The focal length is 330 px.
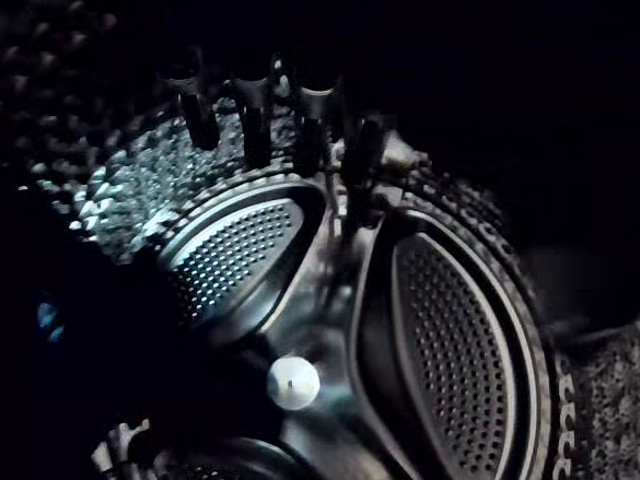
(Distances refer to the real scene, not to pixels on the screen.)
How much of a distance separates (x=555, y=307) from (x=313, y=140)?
101mm

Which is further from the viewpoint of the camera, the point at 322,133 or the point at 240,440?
the point at 240,440

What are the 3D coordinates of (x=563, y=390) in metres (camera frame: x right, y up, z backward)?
(0.082, -0.051, -0.111)

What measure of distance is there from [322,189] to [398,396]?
85 mm

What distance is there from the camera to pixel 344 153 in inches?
4.15

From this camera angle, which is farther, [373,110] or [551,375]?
[551,375]

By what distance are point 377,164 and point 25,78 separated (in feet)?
0.317

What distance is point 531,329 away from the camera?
120 millimetres

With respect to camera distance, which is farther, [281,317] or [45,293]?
[281,317]

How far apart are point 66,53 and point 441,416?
0.156 metres

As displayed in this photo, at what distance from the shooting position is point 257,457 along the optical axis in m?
0.117

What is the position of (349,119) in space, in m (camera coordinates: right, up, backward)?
(0.008, 0.034, -0.093)

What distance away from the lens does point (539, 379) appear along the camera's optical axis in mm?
116

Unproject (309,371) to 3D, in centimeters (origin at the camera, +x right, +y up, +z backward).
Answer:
(-0.5, -5.4, -13.5)

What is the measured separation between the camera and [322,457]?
0.120m

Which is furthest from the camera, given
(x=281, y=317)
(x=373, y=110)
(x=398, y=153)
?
(x=281, y=317)

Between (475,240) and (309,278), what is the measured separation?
0.067 metres

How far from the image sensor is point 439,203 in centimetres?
12.5

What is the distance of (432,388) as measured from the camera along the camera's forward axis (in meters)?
0.125

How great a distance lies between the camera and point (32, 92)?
78 mm

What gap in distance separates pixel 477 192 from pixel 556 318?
0.171 ft

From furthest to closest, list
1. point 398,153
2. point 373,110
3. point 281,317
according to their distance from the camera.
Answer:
point 281,317 > point 398,153 > point 373,110

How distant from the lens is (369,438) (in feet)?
0.402
